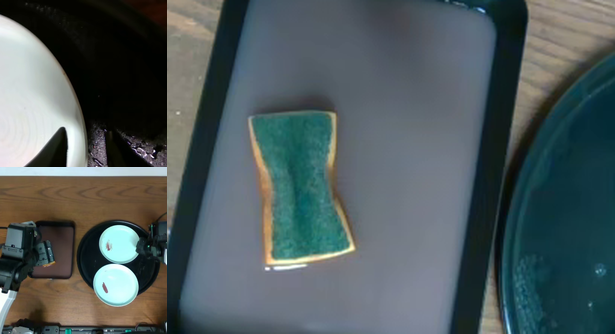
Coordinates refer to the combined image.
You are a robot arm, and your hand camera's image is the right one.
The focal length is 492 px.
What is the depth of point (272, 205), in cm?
30.0
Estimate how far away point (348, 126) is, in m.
0.33
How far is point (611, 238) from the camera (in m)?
0.35
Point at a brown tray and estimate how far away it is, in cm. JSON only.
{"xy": [219, 152], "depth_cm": 31.5}
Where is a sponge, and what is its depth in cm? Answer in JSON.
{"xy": [303, 189], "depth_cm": 29.8}
